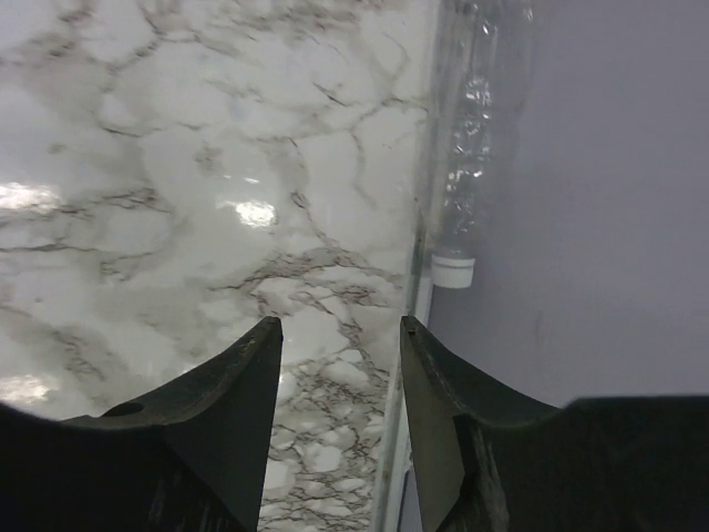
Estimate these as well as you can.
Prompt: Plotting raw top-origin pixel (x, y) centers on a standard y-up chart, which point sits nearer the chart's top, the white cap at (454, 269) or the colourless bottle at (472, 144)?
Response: the white cap

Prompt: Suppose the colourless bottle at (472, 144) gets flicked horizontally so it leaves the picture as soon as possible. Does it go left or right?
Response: right

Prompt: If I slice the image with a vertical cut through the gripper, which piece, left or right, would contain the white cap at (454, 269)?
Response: right

